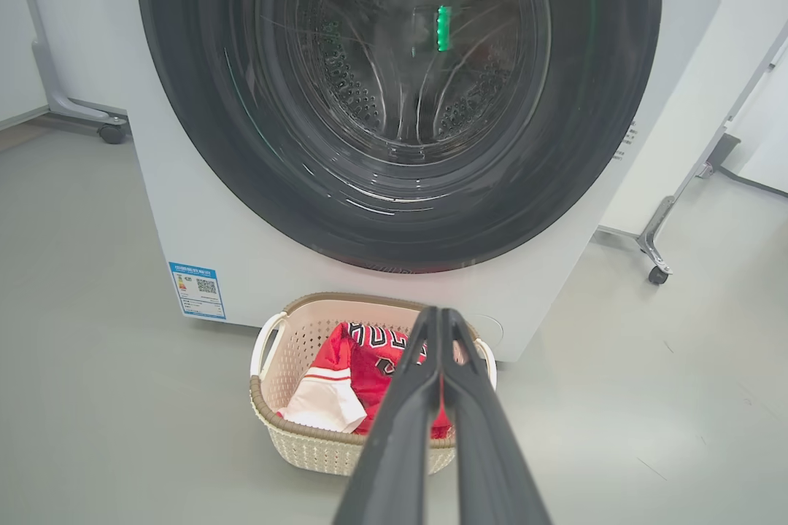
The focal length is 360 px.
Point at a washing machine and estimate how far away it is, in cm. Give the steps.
Position in the image: (390, 143)
Edge pixels: (144, 180), (620, 180)
Size in pixels = 620 - 144 = 476 px
True size ≈ 56.5 cm
Distance = focal length × true size / size in pixels = 360 × 56.5 / 476 = 42.7 cm
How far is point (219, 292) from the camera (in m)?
0.522
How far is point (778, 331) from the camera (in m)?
1.012
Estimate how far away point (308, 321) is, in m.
0.497
